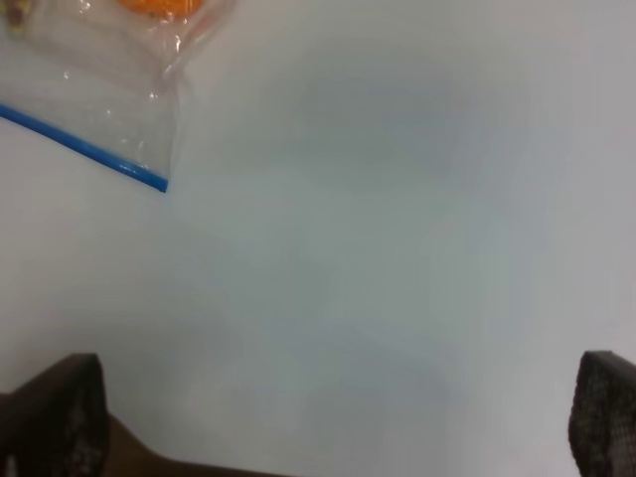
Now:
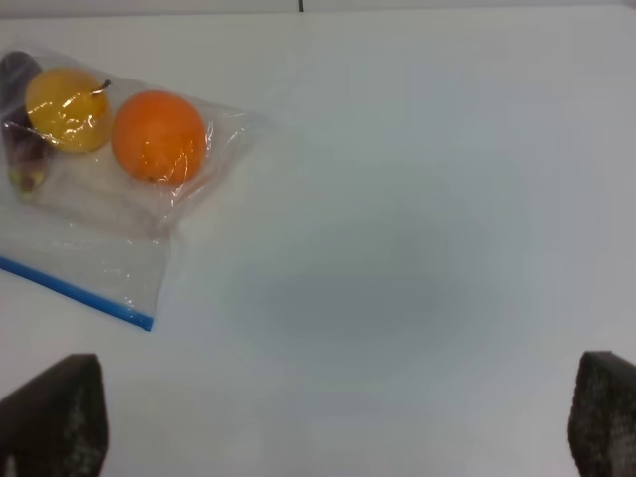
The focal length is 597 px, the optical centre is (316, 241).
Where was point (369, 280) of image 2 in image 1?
[394, 146]
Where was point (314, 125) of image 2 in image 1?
out of view
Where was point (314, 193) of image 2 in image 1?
[337, 36]
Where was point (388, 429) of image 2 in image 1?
[406, 306]
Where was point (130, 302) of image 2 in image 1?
[143, 163]
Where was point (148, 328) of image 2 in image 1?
[163, 189]
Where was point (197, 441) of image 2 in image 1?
[219, 310]
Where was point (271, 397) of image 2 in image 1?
[291, 270]
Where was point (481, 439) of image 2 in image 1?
[498, 319]
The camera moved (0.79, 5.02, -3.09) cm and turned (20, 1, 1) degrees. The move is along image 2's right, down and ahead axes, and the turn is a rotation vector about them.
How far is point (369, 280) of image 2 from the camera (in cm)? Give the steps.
Same point in image 1: (394, 146)
Lens distortion: small
Without the rotation = (394, 146) rotated by (-20, -1, -1) degrees = (384, 355)
Parallax in y = 355 - 280 = 75 px
Pixels from centre = 355 - 241 = 114 px
Depth = (focal length · move down - pixels from centre · move ahead) / parallax = (597 · 5.02 - 114 · (-3.09)) / 75 = (2996.94 - (-352.26)) / 75 = 3349.2 / 75 = 44.7 cm
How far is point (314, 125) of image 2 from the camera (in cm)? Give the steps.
Same point in image 1: out of view, so can't triangulate
Depth ≈ 54.9 cm
